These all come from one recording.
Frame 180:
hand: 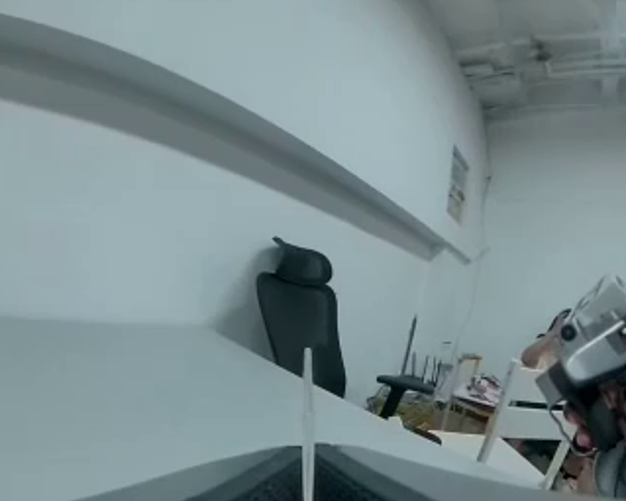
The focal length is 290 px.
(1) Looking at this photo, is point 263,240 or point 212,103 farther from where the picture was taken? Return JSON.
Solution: {"answer": "point 263,240"}
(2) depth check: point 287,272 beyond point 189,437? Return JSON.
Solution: {"answer": true}
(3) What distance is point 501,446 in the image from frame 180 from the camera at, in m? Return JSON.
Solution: {"answer_m": 0.918}
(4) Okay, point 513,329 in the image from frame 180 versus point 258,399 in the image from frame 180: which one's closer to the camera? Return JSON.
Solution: {"answer": "point 258,399 in the image from frame 180"}
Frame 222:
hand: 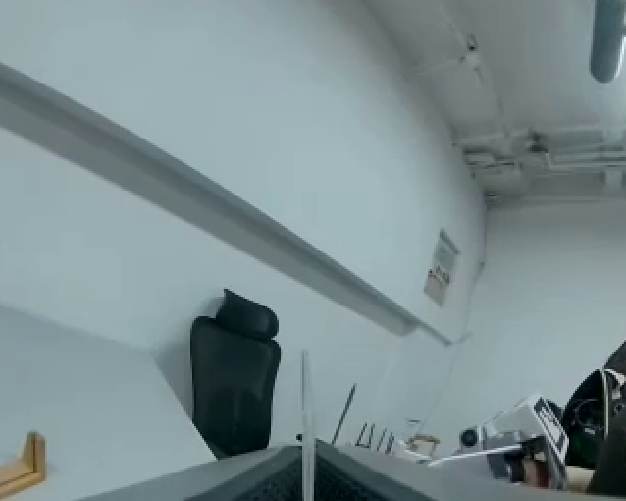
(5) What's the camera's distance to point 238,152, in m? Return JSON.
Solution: {"answer_m": 1.131}
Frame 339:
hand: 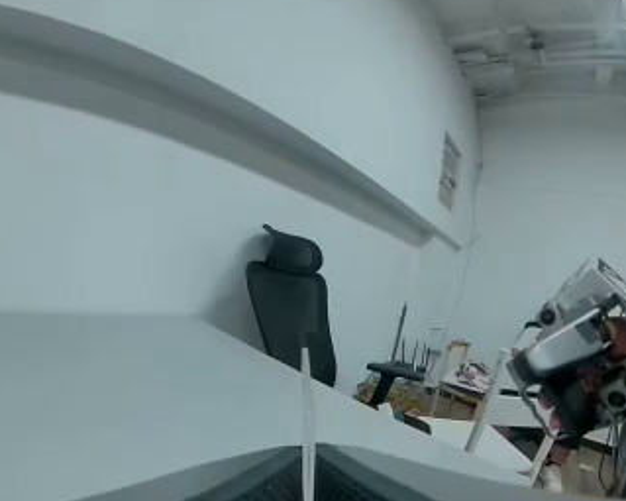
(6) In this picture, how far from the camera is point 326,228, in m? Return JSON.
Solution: {"answer_m": 1.370}
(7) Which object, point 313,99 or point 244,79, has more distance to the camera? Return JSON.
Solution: {"answer": "point 313,99"}
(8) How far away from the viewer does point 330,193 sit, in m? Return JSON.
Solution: {"answer_m": 1.374}
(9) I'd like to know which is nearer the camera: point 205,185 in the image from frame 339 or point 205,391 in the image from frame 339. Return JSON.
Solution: {"answer": "point 205,391 in the image from frame 339"}
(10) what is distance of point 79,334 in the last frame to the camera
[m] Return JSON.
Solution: {"answer_m": 0.530}
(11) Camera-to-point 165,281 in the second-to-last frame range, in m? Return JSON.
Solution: {"answer_m": 1.076}
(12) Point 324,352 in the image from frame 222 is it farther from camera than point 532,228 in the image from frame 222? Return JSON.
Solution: {"answer": false}
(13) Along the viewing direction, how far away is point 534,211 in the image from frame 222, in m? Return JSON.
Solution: {"answer_m": 2.407}
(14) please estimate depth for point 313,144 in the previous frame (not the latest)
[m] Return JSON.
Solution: {"answer_m": 1.367}
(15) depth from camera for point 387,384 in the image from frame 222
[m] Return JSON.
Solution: {"answer_m": 1.928}
